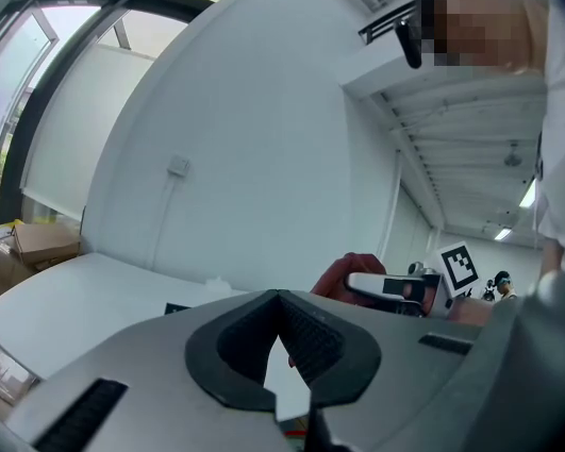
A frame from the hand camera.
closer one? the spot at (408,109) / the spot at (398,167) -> the spot at (408,109)
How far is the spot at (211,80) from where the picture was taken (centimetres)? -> 59.3 cm
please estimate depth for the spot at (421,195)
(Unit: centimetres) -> 235.9 cm
